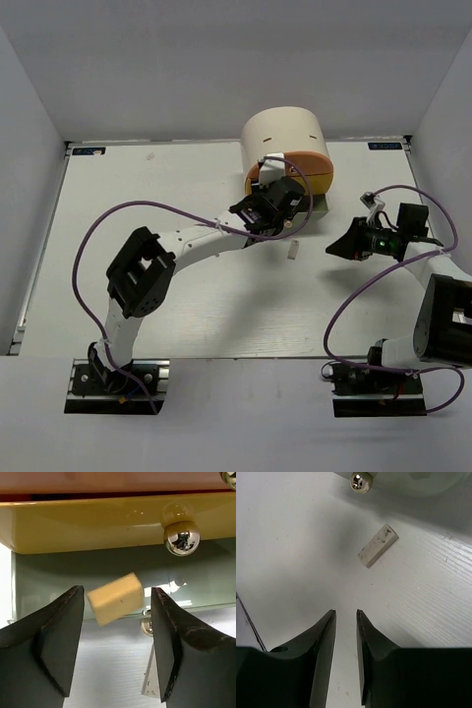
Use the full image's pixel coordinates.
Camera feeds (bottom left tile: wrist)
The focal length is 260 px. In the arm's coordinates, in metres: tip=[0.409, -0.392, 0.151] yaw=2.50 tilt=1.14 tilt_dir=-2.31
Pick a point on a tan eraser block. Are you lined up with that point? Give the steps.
Tan eraser block: at (115, 596)
Where the gripper would land if lowered straight down: (116, 592)
Offset right in the picture ≈ -0.001 m
Offset up in the picture ≈ -0.003 m
Picture right, in the arm's axes = (cos(yaw), sin(yaw)) = (cos(2.50), sin(2.50)) = (-0.801, 0.598)
Picture up, in the arm's axes = (-sin(yaw), cos(yaw)) = (-0.598, -0.801)
Move = offset right × picture right + offset up × picture up = -0.001 × (-0.801, 0.598) + (-0.003) × (-0.598, -0.801) = (0.003, 0.002) m
Goal = tip + move = (0.409, -0.392) + (0.003, 0.002) = (0.412, -0.390) m
Distance to move = √(0.003² + 0.002²) = 0.004 m
Lined up (within 0.02 m)? 0.004 < 0.02, so yes
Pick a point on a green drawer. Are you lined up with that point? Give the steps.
Green drawer: at (52, 580)
Where the gripper would land if lowered straight down: (116, 592)
Offset right in the picture ≈ -0.040 m
Offset up in the picture ≈ 0.012 m
Picture right, in the arm's axes = (cos(yaw), sin(yaw)) = (cos(2.50), sin(2.50)) = (-0.801, 0.598)
Picture up, in the arm's axes = (-sin(yaw), cos(yaw)) = (-0.598, -0.801)
Move = offset right × picture right + offset up × picture up = -0.040 × (-0.801, 0.598) + 0.012 × (-0.598, -0.801) = (0.025, -0.034) m
Goal = tip + move = (0.409, -0.392) + (0.025, -0.034) = (0.434, -0.426) m
Distance to move = √(0.025² + (-0.034)²) = 0.042 m
Lined up (within 0.02 m)? 0.042 ≥ 0.02, so no
